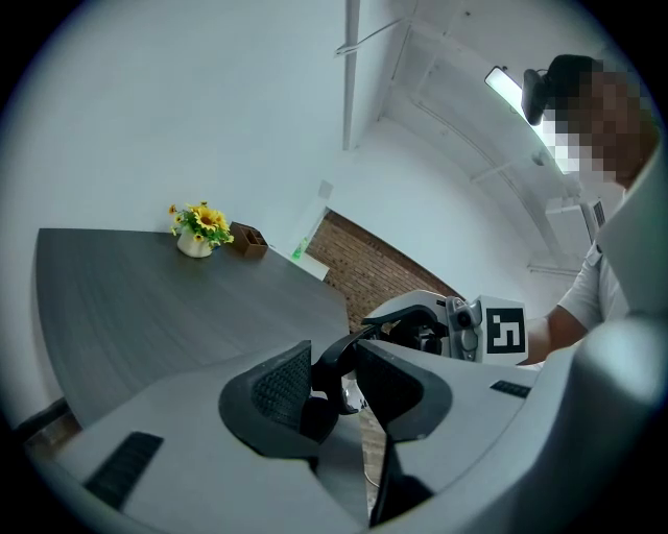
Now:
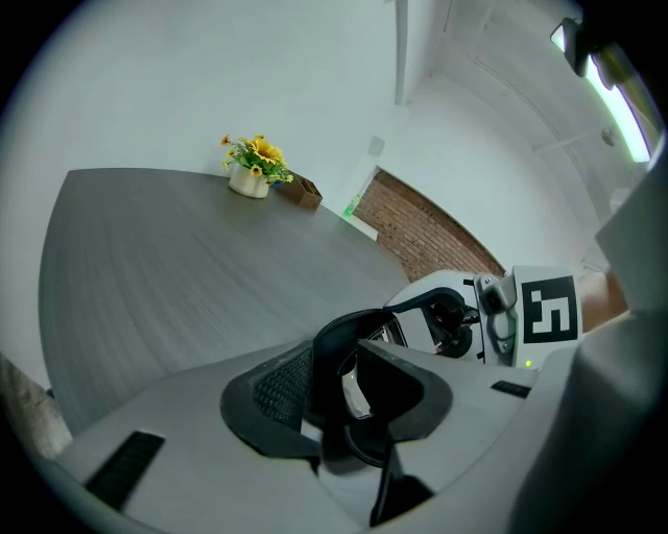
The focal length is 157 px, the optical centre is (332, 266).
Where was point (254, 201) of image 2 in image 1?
[199, 260]
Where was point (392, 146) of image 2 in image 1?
[340, 188]
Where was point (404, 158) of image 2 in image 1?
[350, 199]
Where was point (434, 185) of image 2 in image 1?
[378, 222]
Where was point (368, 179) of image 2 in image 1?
[319, 220]
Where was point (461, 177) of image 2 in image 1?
[403, 213]
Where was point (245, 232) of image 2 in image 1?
[188, 302]
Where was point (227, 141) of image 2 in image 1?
[173, 210]
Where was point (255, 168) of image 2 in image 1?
[197, 235]
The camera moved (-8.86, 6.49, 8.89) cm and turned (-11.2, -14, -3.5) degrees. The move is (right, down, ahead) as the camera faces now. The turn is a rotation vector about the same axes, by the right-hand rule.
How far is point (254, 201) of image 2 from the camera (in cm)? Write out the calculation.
Match in image 1: (199, 260)
Lens distortion: too large to triangulate
Depth ≈ 40.7 cm
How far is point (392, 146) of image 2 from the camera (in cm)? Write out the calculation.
Match in image 1: (340, 188)
Lens distortion: too large to triangulate
Depth ≈ 141.3 cm
